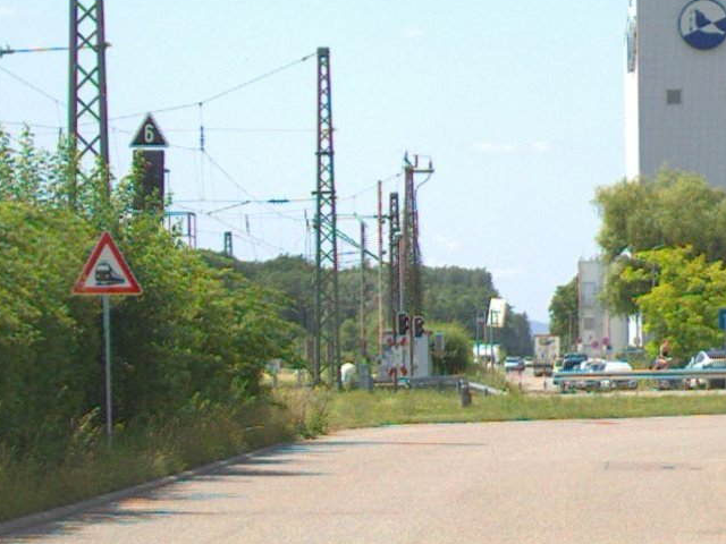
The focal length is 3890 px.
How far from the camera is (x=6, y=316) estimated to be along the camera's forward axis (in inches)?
1342

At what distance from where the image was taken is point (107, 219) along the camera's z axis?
41637 millimetres

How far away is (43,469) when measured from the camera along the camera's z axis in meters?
35.3

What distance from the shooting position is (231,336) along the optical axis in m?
53.6

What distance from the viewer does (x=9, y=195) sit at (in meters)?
40.0

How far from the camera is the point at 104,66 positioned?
208 ft

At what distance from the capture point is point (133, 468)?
39.3 meters

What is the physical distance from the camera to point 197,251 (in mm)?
48756

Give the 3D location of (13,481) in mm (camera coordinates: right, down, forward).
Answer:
(-2869, 1707, 32106)

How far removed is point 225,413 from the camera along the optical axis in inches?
1983
